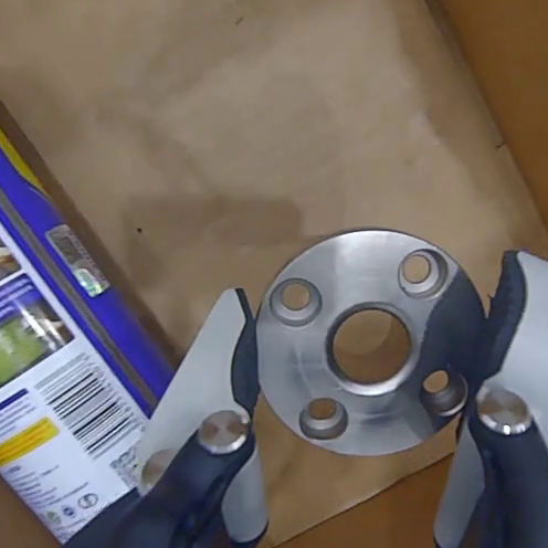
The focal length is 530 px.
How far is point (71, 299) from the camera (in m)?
0.158
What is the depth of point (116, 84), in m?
0.191
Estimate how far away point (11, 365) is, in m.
0.147
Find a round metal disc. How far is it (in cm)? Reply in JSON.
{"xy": [349, 274], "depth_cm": 11.2}
